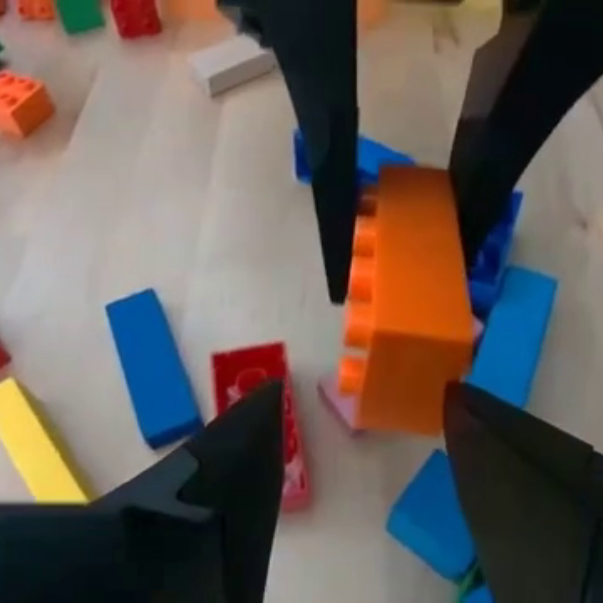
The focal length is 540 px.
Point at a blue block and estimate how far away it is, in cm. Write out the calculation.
Location: (158, 382)
Edges: (126, 377), (180, 359)
Size in pixels = sqrt((180 - 126)^2 + (377 - 359)^2) = 57 px
Real size ≈ 2.4 cm
Distance from the camera = focal length * real size / size in pixels = 540 * 2.4 / 57 = 22.7 cm
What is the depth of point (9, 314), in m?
0.27
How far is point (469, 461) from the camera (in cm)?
8.9
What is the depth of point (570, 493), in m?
0.06
